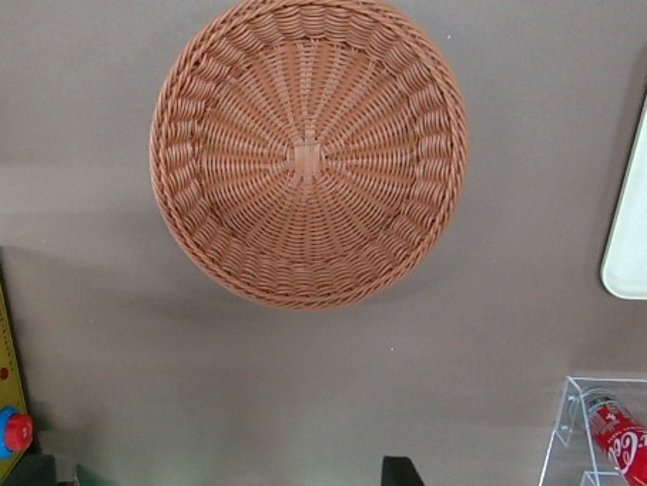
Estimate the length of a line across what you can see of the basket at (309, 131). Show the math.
Actual span ≈ 28.8 cm
Edge pixels: (150, 147), (465, 147)
Span in pixels = 465 - 150 = 315 px
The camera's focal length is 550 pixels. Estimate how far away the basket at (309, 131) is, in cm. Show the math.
Depth = focal length · actual span / span in pixels = 550 · 28.8 / 315 = 50.3 cm
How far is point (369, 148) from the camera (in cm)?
54.3
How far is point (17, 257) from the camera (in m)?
0.620
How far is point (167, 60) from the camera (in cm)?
53.6
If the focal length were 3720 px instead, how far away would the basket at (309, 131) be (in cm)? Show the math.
Depth = focal length · actual span / span in pixels = 3720 · 28.8 / 315 = 340.1 cm
